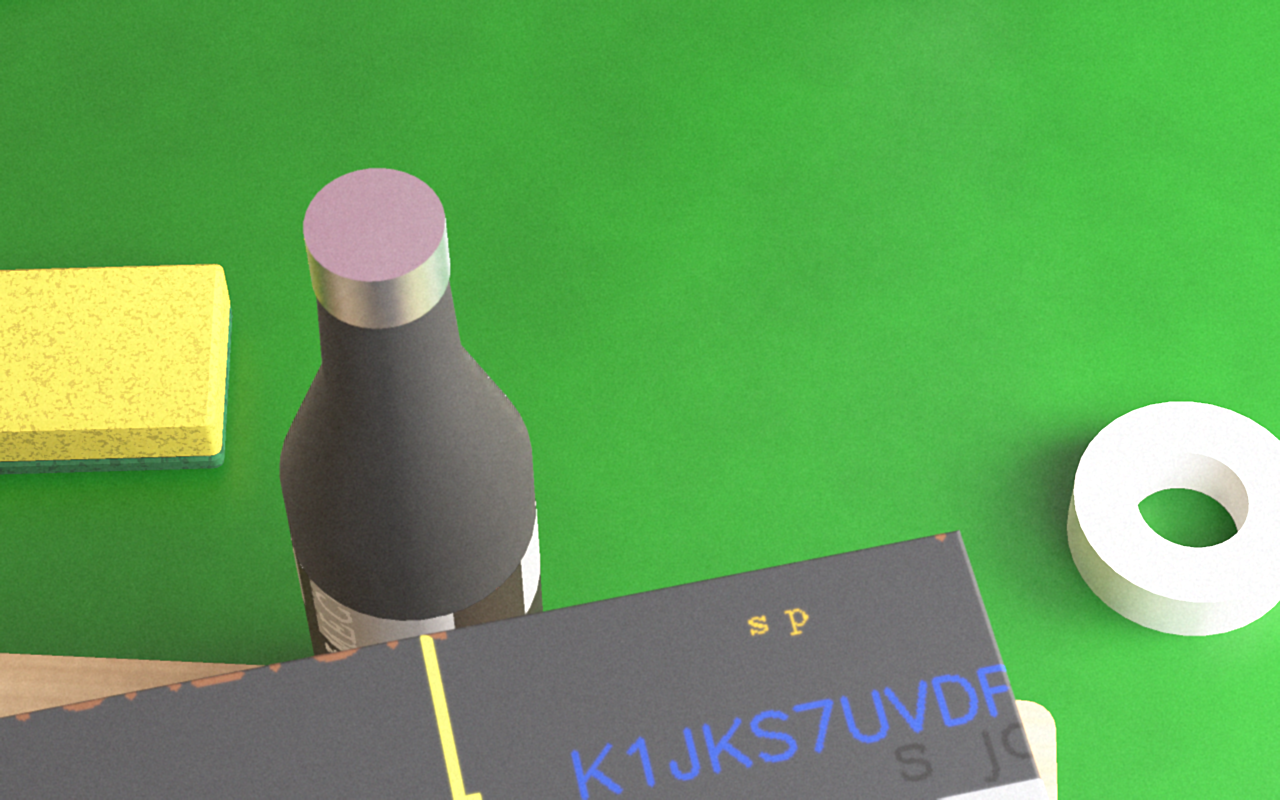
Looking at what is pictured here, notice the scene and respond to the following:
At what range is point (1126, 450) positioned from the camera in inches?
33.55

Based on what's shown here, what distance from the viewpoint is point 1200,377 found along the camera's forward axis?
889mm

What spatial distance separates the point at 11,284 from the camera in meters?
0.879

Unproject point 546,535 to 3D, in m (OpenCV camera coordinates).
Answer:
(-0.027, 0.039, 0.860)

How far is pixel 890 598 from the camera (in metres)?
0.519

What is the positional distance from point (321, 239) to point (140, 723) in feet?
0.500

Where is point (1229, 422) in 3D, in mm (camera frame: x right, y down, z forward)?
(169, 6, 857)

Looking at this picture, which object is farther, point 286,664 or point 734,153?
point 734,153

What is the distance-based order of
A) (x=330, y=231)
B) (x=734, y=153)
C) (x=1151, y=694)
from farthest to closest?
(x=734, y=153) > (x=1151, y=694) > (x=330, y=231)

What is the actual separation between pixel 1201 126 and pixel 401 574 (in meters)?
0.363

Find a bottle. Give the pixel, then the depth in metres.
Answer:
(401, 436), 0.669 metres

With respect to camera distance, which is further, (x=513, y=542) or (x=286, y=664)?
(x=513, y=542)

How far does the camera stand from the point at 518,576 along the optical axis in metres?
0.723

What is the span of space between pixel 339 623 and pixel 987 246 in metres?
0.282

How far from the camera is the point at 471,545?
2.276ft

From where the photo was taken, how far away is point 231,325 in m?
0.900

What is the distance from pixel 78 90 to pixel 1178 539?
37.4 cm

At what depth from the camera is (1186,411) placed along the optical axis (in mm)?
859
